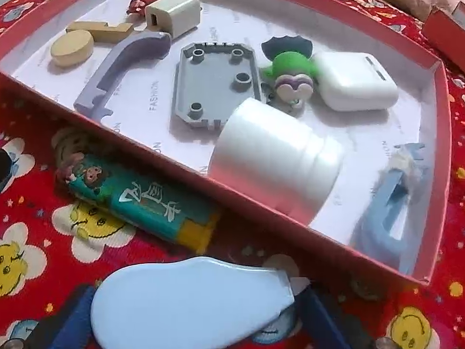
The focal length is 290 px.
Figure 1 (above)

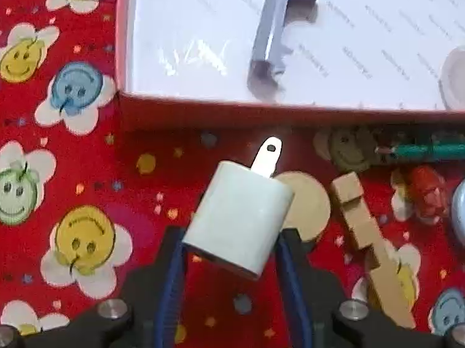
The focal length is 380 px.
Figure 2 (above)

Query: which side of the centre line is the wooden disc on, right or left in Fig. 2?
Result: Right.
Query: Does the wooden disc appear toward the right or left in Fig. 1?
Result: Left.
